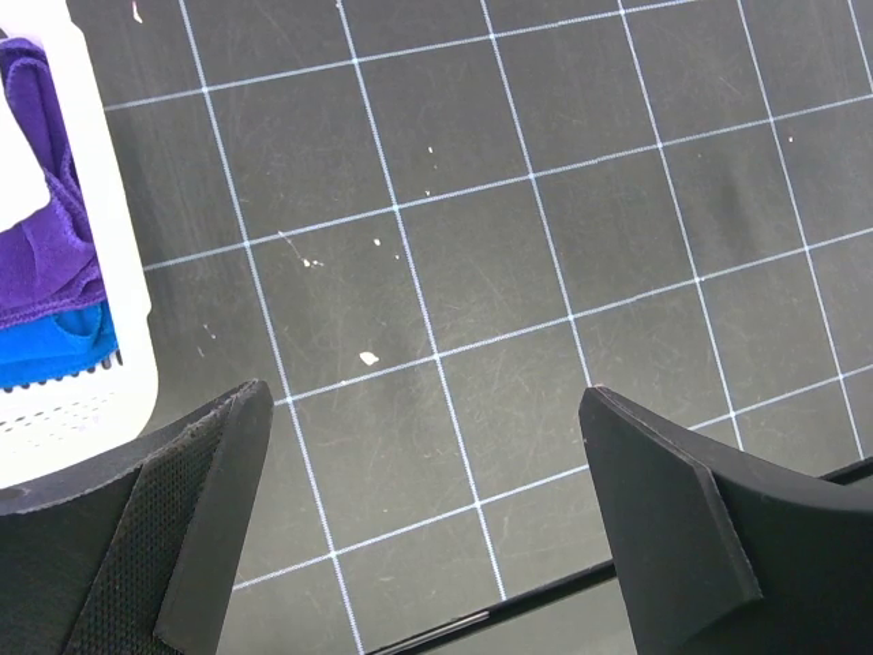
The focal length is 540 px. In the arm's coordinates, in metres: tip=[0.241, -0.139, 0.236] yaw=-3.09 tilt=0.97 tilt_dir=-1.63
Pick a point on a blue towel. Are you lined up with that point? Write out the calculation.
Blue towel: at (62, 344)
Spot straight below the gripper: (377, 385)
Gap right in the picture: about -0.189 m
Gap up in the picture: about 0.024 m
Picture right, in the arm's axes = (cos(yaw), sin(yaw)) = (cos(-3.09), sin(-3.09)) = (-0.999, -0.052)
Picture up, in the arm's axes = (-sin(yaw), cos(yaw)) = (0.052, -0.999)
Move = gap right * picture right + gap up * picture up = -0.189 * (-0.999, -0.052) + 0.024 * (0.052, -0.999) = (0.190, -0.014) m
Goal = tip + move = (0.241, -0.139) + (0.190, -0.014) = (0.431, -0.153) m
Distance to move = sqrt(0.190^2 + (-0.014)^2) = 0.191 m
Lined up (within 0.02 m)? 0.191 >= 0.02, so no
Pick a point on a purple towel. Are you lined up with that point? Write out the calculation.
Purple towel: at (49, 272)
Spot straight below the gripper: (377, 385)
Gap right in the picture: about -0.180 m
Gap up in the picture: about 0.061 m
Picture right, in the arm's axes = (cos(yaw), sin(yaw)) = (cos(-3.09), sin(-3.09)) = (-0.999, -0.052)
Picture up, in the arm's axes = (-sin(yaw), cos(yaw)) = (0.052, -0.999)
Move = gap right * picture right + gap up * picture up = -0.180 * (-0.999, -0.052) + 0.061 * (0.052, -0.999) = (0.183, -0.052) m
Goal = tip + move = (0.241, -0.139) + (0.183, -0.052) = (0.424, -0.191) m
Distance to move = sqrt(0.183^2 + (-0.052)^2) = 0.190 m
Lined up (within 0.02 m)? 0.190 >= 0.02, so no
